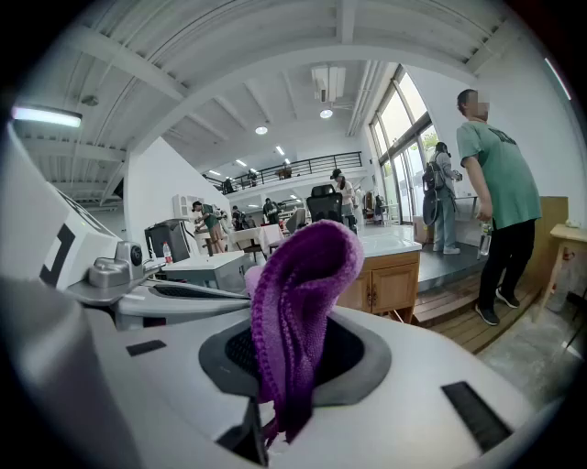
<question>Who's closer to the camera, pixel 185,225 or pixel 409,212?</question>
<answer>Pixel 185,225 is in front.</answer>
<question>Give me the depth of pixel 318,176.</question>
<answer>Estimated at 5.72 metres.</answer>
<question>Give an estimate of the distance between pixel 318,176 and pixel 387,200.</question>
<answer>Looks like 2.98 metres.</answer>
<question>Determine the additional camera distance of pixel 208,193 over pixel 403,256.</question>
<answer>It's 3.67 metres farther away.</answer>
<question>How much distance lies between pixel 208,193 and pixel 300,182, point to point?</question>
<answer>Estimated: 3.72 metres.</answer>
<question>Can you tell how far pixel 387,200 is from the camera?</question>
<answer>4.55 metres, roughly.</answer>
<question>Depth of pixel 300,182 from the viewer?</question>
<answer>That's 5.85 metres.</answer>
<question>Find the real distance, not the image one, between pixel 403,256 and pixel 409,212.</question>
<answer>~4.07 metres</answer>
